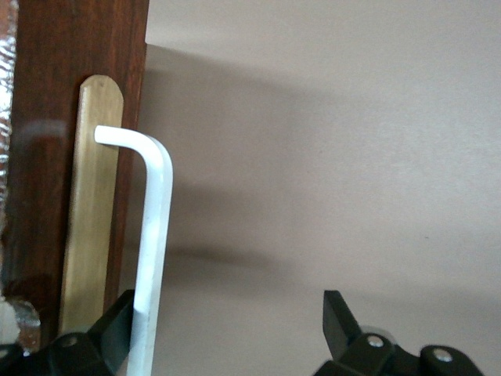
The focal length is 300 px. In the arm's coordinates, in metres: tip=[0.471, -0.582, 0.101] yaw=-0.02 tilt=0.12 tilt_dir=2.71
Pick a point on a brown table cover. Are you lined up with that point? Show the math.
Brown table cover: pixel (352, 157)
Where the gripper would land: (255, 255)
Error right in the image ≈ 0.085 m
Error up in the image ≈ 0.085 m
Image right, in the arm's axes = (cos(yaw), sin(yaw)) = (cos(-0.02), sin(-0.02)) = (1.000, -0.020)
Image up, in the arm's axes = (-sin(yaw), cos(yaw)) = (0.020, 1.000)
Move = error right × image right + error up × image up = 0.085 × (1.000, -0.020) + 0.085 × (0.020, 1.000) = (0.087, 0.083) m
Target = tip + move = (0.471, -0.582) + (0.087, 0.083) = (0.558, -0.499) m
Length of the move = √(0.087² + 0.083²) = 0.120 m
Lined up (within 0.02 m)? 0.120 ≥ 0.02, so no
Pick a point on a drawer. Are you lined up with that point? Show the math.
Drawer: pixel (47, 157)
Where the gripper would land: (255, 255)
Error right in the image ≈ -0.068 m
Error up in the image ≈ 0.079 m
Image right, in the arm's axes = (cos(yaw), sin(yaw)) = (cos(-0.02), sin(-0.02)) = (1.000, -0.020)
Image up, in the arm's axes = (-sin(yaw), cos(yaw)) = (0.020, 1.000)
Move = error right × image right + error up × image up = -0.068 × (1.000, -0.020) + 0.079 × (0.020, 1.000) = (-0.066, 0.080) m
Target = tip + move = (0.471, -0.582) + (-0.066, 0.080) = (0.405, -0.502) m
Length of the move = √((-0.066)² + 0.080²) = 0.104 m
Lined up (within 0.02 m)? 0.104 ≥ 0.02, so no
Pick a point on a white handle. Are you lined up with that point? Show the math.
White handle: pixel (153, 236)
Where the gripper would land: (255, 255)
Error right in the image ≈ -0.027 m
Error up in the image ≈ 0.044 m
Image right, in the arm's axes = (cos(yaw), sin(yaw)) = (cos(-0.02), sin(-0.02)) = (1.000, -0.020)
Image up, in the arm's axes = (-sin(yaw), cos(yaw)) = (0.020, 1.000)
Move = error right × image right + error up × image up = -0.027 × (1.000, -0.020) + 0.044 × (0.020, 1.000) = (-0.026, 0.045) m
Target = tip + move = (0.471, -0.582) + (-0.026, 0.045) = (0.445, -0.537) m
Length of the move = √((-0.026)² + 0.045²) = 0.052 m
Lined up (within 0.02 m)? 0.052 ≥ 0.02, so no
